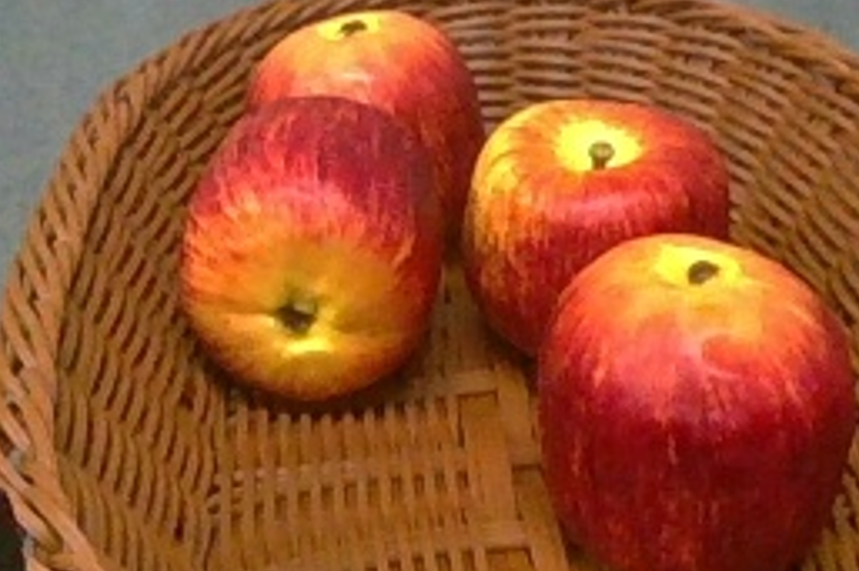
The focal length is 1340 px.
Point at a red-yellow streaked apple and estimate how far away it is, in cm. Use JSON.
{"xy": [579, 175], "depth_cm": 33.0}
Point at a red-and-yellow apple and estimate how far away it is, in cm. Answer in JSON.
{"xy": [696, 389], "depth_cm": 25.8}
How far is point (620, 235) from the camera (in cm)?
32.1
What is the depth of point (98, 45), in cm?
58.2
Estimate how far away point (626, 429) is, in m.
0.263
